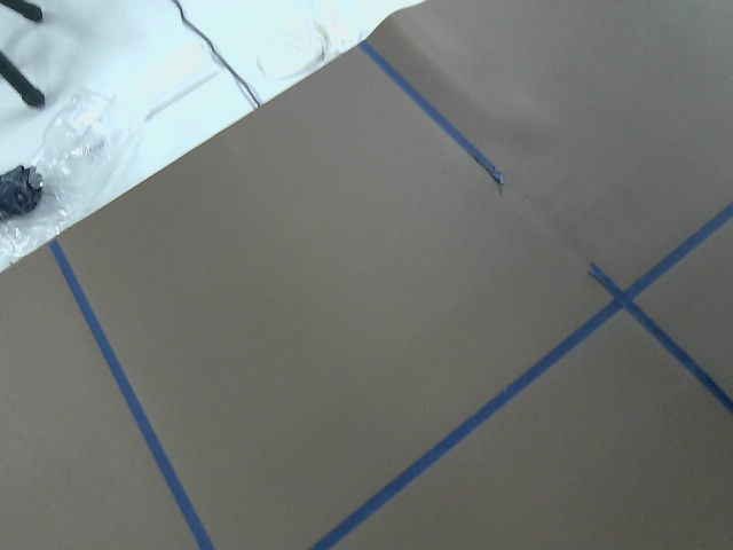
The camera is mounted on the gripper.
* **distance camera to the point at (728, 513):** 0.399 metres
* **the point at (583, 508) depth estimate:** 0.410 metres
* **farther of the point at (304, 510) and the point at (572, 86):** the point at (572, 86)
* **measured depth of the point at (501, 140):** 0.547 metres
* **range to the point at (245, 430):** 0.458 metres
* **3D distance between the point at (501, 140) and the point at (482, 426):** 0.288 metres
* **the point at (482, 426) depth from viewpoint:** 0.440 metres
